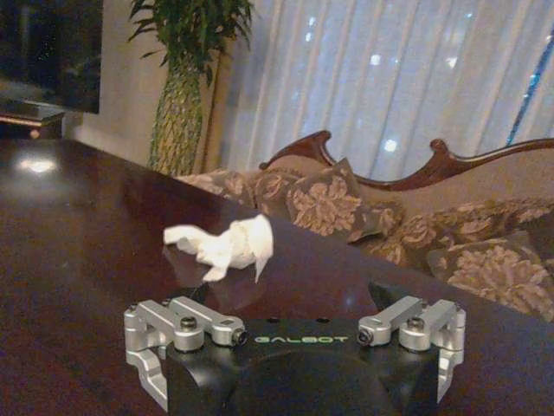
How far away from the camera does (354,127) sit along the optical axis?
2.386m

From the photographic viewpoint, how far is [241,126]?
281.9cm

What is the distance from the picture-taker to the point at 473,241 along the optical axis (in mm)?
1271

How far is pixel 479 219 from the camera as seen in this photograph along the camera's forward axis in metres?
1.284

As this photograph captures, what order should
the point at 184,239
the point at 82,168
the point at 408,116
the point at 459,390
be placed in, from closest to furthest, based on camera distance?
1. the point at 459,390
2. the point at 184,239
3. the point at 82,168
4. the point at 408,116

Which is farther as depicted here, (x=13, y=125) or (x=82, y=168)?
(x=13, y=125)

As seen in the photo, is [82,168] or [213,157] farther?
[213,157]

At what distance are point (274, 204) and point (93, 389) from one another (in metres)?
1.479

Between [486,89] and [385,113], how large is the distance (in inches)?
22.90

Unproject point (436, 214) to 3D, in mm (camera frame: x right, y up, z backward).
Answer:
(671, -17, -1384)

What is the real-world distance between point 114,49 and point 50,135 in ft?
2.698

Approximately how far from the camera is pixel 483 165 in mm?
1473

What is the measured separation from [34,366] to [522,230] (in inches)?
56.51

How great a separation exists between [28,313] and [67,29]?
241.3cm

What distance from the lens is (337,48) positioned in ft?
7.704

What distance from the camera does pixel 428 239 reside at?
1335mm

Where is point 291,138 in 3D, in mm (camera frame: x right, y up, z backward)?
(141, 559, -2633)

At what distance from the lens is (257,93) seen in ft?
8.883

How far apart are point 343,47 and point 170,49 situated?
3.790 feet

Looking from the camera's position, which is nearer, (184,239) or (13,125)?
(184,239)

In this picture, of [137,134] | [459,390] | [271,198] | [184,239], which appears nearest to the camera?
[459,390]

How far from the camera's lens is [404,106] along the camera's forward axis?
219.4 centimetres

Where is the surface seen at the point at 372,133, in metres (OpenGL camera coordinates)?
(0.685, 0.532, -2.329)
